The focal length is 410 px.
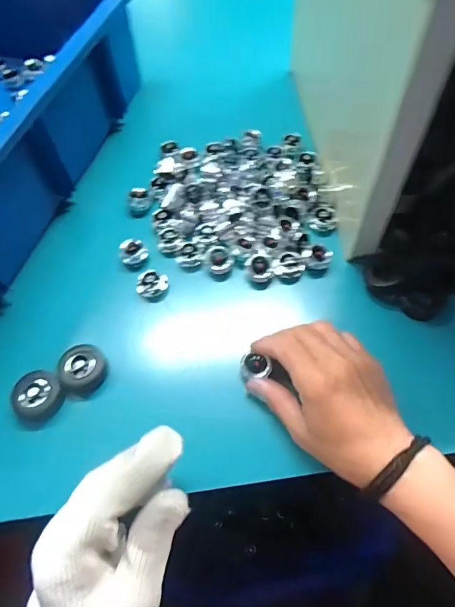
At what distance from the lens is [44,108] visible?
361 millimetres

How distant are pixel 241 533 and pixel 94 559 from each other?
0.780 m

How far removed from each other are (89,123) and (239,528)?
84.4 cm

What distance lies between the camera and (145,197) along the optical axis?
0.418m

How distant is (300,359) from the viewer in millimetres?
277

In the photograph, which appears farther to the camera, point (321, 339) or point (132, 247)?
point (132, 247)

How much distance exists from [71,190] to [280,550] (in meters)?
0.845

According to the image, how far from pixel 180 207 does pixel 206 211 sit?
2.6 centimetres

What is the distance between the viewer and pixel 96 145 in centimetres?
46.7

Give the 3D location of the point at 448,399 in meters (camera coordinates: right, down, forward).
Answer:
(0.231, 0.100, 0.428)

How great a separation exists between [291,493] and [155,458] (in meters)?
0.803

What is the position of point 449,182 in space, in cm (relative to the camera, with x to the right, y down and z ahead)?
(20.2, -11.1, 37.3)

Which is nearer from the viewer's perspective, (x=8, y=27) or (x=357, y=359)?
(x=357, y=359)

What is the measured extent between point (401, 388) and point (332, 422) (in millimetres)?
218

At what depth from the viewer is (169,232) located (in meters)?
0.394

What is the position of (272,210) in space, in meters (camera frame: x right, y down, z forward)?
(0.043, -0.089, 0.391)

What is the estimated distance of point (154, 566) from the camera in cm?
22.0

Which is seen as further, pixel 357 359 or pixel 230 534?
pixel 230 534

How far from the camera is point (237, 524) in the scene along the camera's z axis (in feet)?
2.952

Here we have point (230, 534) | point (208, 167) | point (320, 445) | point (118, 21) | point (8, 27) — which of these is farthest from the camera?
point (230, 534)

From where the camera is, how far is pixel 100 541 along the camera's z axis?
0.211 metres

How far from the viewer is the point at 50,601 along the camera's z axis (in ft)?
0.671

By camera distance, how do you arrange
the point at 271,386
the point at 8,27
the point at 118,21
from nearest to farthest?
1. the point at 271,386
2. the point at 118,21
3. the point at 8,27
